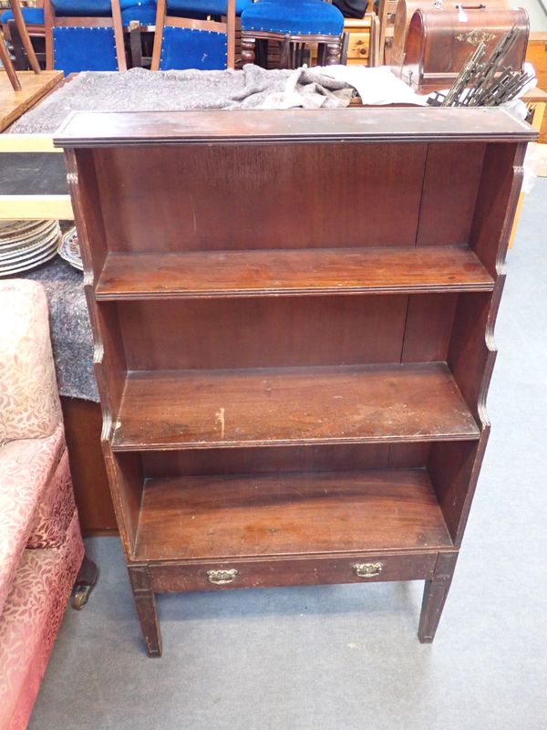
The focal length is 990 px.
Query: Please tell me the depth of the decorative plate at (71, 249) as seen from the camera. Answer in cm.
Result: 211.4 cm or so.
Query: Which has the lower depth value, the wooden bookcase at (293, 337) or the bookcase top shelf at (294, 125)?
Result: That's the bookcase top shelf.
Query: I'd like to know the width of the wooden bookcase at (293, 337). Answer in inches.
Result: I'd estimate 29.6 in.
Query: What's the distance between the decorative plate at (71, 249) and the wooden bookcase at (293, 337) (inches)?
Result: My estimate is 20.8 in.
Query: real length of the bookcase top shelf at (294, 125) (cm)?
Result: Estimated 77.1 cm.
